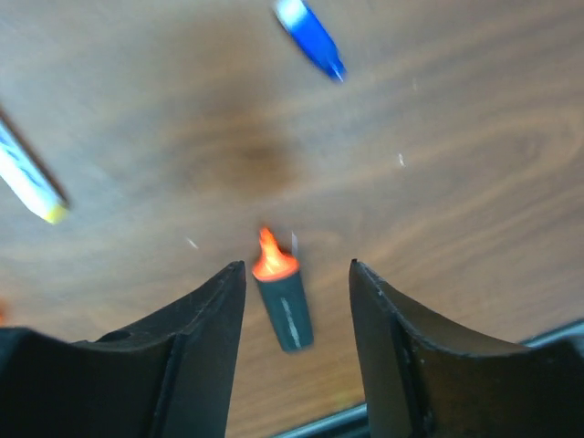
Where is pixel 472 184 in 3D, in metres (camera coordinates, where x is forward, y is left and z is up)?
(0.227, -0.110, 0.025)

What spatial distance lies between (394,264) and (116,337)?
0.668 ft

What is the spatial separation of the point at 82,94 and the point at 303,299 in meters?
0.162

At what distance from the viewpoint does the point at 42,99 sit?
159 millimetres

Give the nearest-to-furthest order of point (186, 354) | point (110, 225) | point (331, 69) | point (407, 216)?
point (186, 354), point (331, 69), point (110, 225), point (407, 216)

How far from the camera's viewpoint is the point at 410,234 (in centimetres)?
23.7

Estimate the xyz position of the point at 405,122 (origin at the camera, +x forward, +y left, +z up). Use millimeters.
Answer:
(198, -59, 57)

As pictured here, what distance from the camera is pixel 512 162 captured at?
0.226 m

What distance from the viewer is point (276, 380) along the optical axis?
27.9cm

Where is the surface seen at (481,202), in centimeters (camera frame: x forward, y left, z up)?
(23.6, -12.0, 1.5)

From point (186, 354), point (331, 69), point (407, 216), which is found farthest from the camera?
point (407, 216)

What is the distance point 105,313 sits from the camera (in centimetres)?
21.8

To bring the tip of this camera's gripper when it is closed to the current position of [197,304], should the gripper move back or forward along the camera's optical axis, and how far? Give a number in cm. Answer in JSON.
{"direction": "back", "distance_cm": 5.4}

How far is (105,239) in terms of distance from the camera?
0.642 feet

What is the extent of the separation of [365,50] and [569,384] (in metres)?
0.176

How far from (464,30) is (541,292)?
0.736 ft

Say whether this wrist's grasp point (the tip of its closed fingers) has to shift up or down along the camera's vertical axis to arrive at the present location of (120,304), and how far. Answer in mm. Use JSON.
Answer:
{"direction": "down", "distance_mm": 31}

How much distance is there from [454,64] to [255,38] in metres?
0.105

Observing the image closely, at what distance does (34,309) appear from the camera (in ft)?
0.681

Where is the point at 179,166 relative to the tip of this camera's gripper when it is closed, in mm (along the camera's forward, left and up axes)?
(36, 61, 48)

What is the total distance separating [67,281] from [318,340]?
0.169m

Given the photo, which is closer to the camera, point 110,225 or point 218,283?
point 218,283

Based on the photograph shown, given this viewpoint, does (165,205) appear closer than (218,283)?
No

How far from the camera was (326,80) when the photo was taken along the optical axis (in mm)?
179

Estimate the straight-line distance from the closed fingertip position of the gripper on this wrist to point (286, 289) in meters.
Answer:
0.072

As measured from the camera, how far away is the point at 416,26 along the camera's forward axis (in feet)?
0.576

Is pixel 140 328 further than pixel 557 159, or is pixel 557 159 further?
pixel 557 159
